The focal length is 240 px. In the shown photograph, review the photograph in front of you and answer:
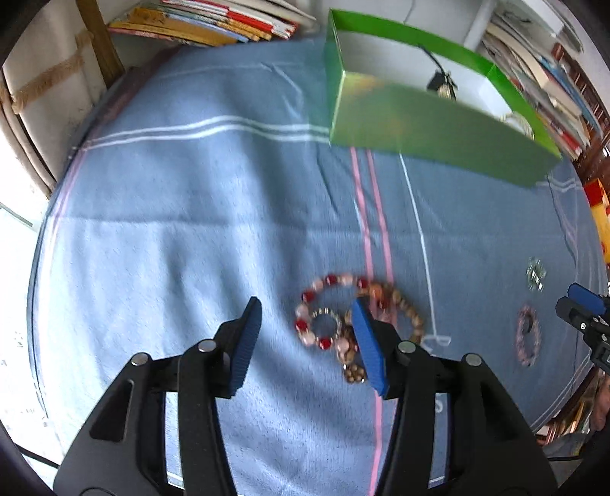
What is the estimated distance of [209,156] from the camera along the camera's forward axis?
177 millimetres

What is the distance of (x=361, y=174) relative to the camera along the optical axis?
7.01 inches

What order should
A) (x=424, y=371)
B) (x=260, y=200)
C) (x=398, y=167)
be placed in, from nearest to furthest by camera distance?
1. (x=424, y=371)
2. (x=260, y=200)
3. (x=398, y=167)

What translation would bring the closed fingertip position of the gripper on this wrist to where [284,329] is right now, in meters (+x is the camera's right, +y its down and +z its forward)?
(-0.012, 0.018, 0.006)

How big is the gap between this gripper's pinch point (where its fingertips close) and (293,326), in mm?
19

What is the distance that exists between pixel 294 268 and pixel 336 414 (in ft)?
0.330

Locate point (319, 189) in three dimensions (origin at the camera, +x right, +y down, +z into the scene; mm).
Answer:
(11, -40, 171)

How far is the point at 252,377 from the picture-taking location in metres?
0.125

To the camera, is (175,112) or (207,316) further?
(175,112)

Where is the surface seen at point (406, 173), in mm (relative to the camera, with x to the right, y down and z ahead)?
(87, -59, 182)

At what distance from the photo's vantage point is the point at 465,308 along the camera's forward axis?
144 mm

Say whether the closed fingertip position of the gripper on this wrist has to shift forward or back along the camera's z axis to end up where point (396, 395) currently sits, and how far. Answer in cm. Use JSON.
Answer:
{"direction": "back", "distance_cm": 6.7}

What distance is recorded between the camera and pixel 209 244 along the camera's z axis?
153mm

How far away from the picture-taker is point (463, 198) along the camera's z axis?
0.582ft

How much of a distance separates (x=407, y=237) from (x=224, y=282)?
132 millimetres

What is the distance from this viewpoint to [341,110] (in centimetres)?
14.7

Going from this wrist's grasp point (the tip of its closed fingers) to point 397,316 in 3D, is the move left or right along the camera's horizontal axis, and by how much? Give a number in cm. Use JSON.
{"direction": "right", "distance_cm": 6.2}

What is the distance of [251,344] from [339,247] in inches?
3.50

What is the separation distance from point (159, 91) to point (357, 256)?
1.030 ft

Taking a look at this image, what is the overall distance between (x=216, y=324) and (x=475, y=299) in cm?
19.2

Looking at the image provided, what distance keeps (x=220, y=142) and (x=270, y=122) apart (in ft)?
0.164

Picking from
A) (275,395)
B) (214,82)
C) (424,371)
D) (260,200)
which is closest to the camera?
(424,371)

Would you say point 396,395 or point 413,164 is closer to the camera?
point 396,395

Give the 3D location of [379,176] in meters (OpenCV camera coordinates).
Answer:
(0.061, -0.054, 0.179)

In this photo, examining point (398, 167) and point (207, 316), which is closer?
point (207, 316)

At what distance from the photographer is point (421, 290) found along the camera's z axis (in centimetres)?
14.9

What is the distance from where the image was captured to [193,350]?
70 mm
